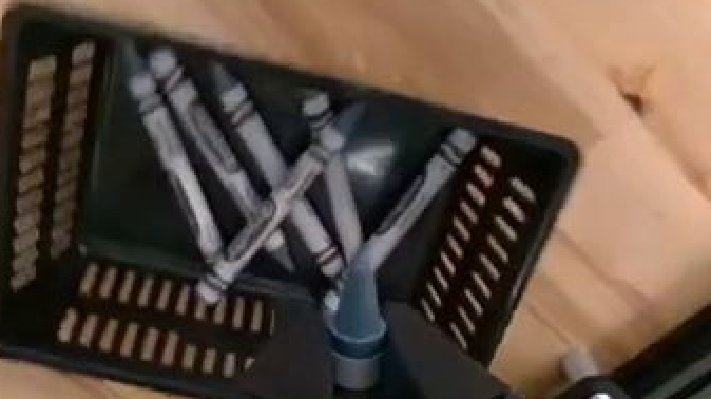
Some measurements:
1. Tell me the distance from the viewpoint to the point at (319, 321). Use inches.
3.8 inches.
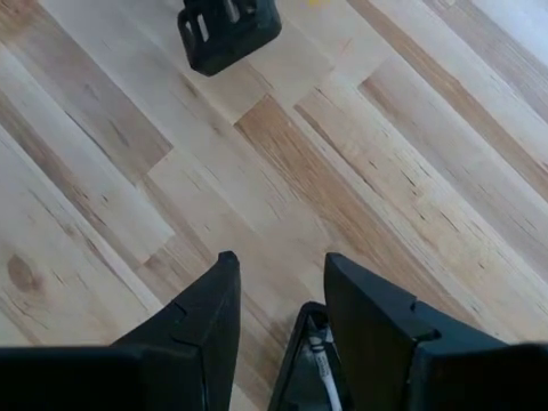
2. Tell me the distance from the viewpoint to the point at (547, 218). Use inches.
11.5 inches.
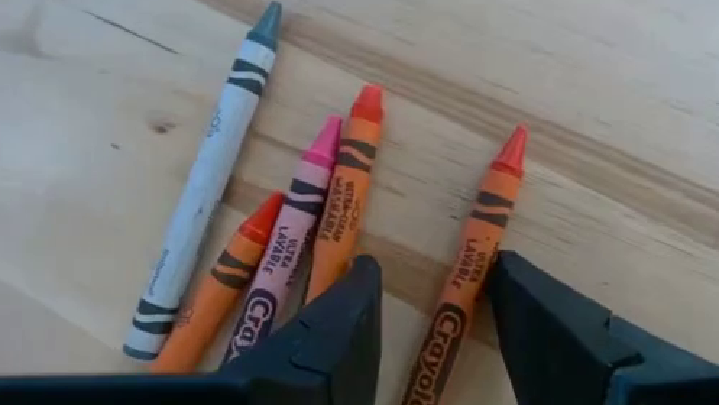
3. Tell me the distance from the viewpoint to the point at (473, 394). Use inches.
3.9 inches.
